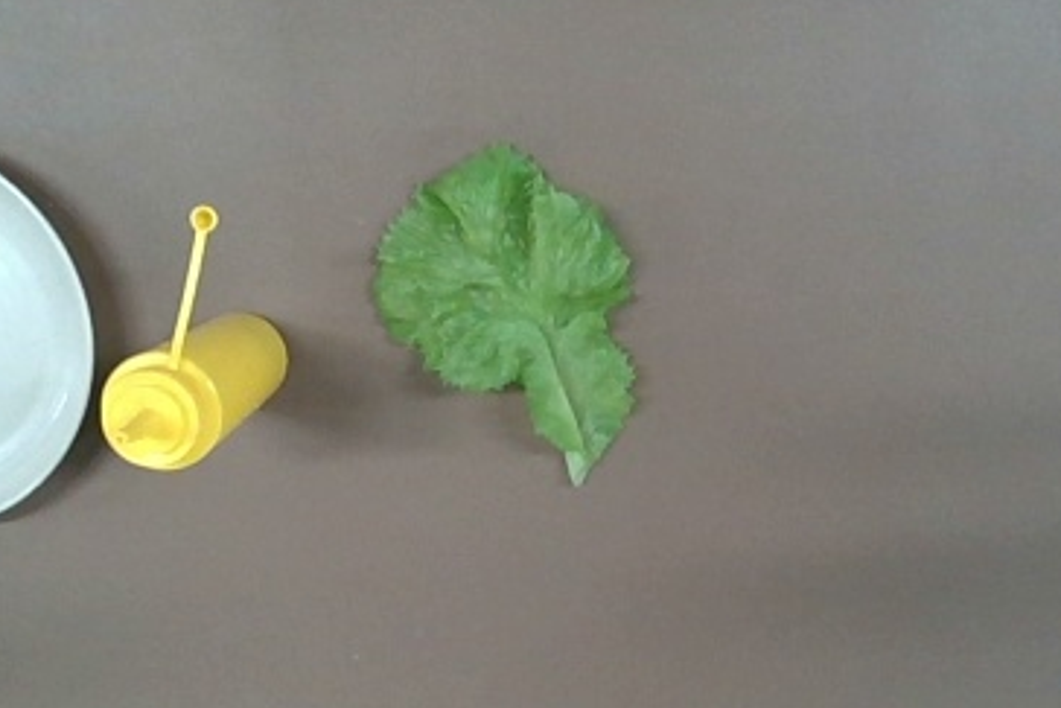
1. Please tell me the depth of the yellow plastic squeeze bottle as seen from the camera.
Its depth is about 0.43 metres.
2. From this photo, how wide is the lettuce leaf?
Around 0.14 metres, I'd say.
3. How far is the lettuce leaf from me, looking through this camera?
Roughly 0.55 metres.
